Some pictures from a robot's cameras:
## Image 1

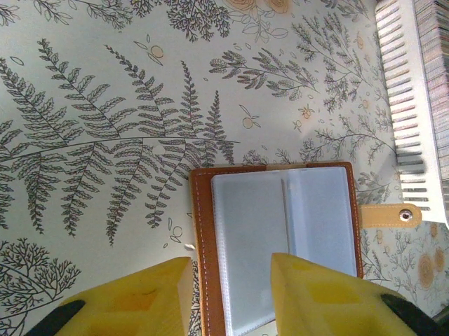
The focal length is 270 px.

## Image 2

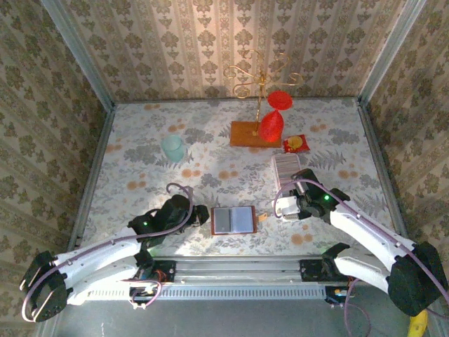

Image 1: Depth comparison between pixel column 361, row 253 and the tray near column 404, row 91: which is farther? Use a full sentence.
Comparing pixel column 361, row 253 with the tray near column 404, row 91, the object at greater depth is the tray near column 404, row 91.
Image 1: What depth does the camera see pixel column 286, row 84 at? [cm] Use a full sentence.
The estimated depth of pixel column 286, row 84 from the camera is 21.7 centimeters.
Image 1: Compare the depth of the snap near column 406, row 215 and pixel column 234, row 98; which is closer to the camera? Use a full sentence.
Of the snap near column 406, row 215 and pixel column 234, row 98, the one in front from the camera's view is pixel column 234, row 98.
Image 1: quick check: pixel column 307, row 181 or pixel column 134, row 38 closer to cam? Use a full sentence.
Between pixel column 307, row 181 and pixel column 134, row 38, the lens is nearest to pixel column 134, row 38.
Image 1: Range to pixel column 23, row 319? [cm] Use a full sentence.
The depth at pixel column 23, row 319 is 11.3 centimeters.
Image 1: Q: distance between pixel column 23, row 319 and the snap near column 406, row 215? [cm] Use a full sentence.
Pixel column 23, row 319 and the snap near column 406, row 215 are 26.9 centimeters apart.
